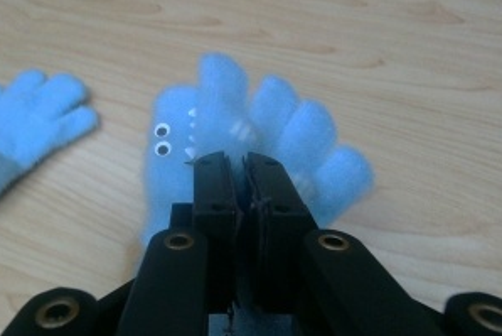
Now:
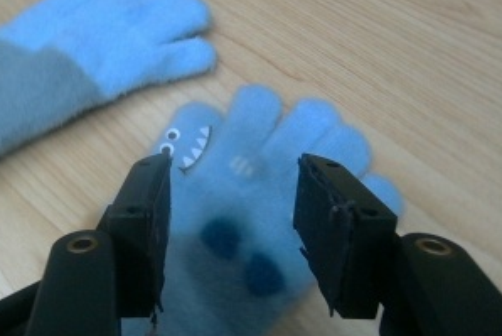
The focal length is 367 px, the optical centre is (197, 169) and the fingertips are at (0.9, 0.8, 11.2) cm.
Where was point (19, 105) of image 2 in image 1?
out of view
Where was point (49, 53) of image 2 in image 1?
out of view
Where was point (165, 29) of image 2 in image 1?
[55, 107]
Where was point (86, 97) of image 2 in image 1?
[10, 172]
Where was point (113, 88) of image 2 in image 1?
[29, 160]
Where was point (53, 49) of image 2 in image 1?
out of view
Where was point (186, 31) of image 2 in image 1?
[71, 104]
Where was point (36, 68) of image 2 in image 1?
out of view
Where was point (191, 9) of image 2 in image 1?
[70, 87]
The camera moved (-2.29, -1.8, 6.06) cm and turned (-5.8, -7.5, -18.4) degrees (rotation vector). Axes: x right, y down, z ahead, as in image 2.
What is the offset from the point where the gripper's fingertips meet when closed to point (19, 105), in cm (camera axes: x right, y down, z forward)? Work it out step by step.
Match in image 1: out of view, so can't triangulate
Depth by eye ≈ 13.9 cm
Right of the camera = (x - centre x) · depth / focal length = (19 - 197) · 13.9 / 367 = -6.7 cm
Down from the camera = (y - centre y) · depth / focal length = (105 - 169) · 13.9 / 367 = -2.4 cm
Offset = (right, down, depth) - fingertips = (-6.7, -2.4, 13.9) - (0.9, 0.8, 11.2) = (-7.6, -3.2, 2.7) cm
Would the fingertips close on that exact spot? no
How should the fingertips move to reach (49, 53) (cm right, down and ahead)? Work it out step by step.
Match in image 1: out of view, so can't triangulate
Depth by eye ≈ 15.1 cm
Right of the camera = (x - centre x) · depth / focal length = (49 - 197) · 15.1 / 367 = -6.1 cm
Down from the camera = (y - centre y) · depth / focal length = (53 - 169) · 15.1 / 367 = -4.8 cm
Offset = (right, down, depth) - fingertips = (-6.1, -4.8, 15.1) - (0.9, 0.8, 11.2) = (-7.0, -5.6, 3.9) cm
Would the fingertips close on that exact spot? no
